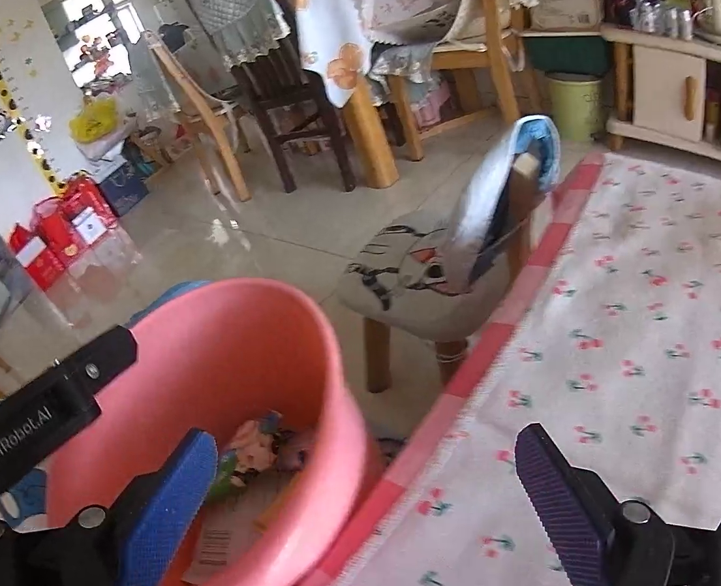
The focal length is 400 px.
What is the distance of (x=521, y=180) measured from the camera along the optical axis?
0.377 m

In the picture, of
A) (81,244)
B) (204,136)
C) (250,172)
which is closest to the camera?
(204,136)

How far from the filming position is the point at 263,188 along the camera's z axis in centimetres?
176.5

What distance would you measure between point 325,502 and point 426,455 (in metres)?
0.060

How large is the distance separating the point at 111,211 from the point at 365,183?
2113mm

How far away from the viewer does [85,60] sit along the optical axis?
262.6cm

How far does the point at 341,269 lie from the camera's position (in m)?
1.118

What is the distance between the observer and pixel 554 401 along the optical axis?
179 mm

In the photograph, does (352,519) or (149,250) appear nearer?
(352,519)

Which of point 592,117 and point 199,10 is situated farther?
point 592,117

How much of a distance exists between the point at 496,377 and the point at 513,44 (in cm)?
137.5

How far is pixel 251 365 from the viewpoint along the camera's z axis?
0.933 ft

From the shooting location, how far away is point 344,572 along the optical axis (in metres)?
0.148

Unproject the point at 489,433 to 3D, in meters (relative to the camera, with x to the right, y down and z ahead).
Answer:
(0.062, 0.067, 0.179)

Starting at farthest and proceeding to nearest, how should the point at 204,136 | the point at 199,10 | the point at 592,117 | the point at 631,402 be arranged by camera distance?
the point at 204,136, the point at 592,117, the point at 199,10, the point at 631,402

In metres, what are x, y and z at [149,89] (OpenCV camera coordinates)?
(-0.924, -0.907, 1.425)

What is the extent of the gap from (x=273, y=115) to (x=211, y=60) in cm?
38.0

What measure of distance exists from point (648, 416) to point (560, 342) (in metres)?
0.066

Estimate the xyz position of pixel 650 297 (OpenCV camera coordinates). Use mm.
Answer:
(178, 0, 201)

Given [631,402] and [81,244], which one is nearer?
[631,402]

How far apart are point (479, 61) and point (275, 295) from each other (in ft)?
3.794

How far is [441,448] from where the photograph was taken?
0.182 m

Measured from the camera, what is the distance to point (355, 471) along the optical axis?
184mm
